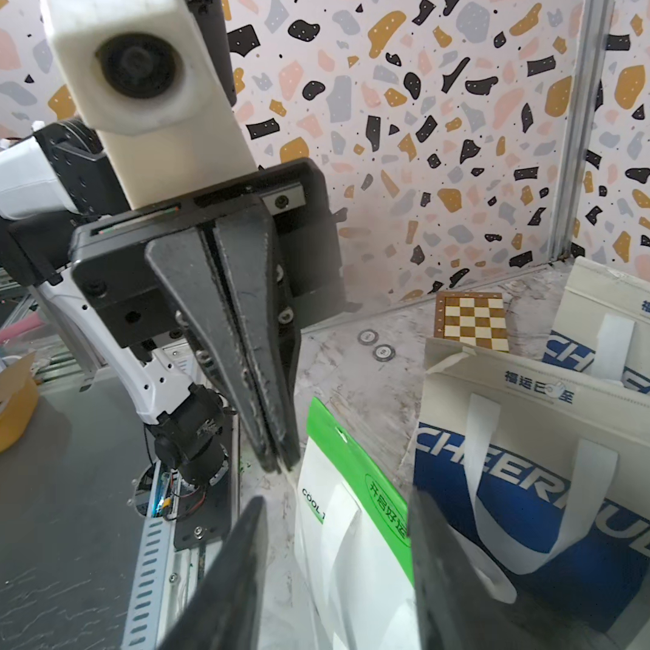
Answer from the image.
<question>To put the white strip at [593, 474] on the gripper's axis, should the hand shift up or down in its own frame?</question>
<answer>Go down.</answer>
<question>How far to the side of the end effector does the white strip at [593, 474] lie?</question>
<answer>It comes to 7 inches to the right.</answer>
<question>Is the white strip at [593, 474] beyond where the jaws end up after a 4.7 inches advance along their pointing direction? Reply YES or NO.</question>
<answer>YES</answer>
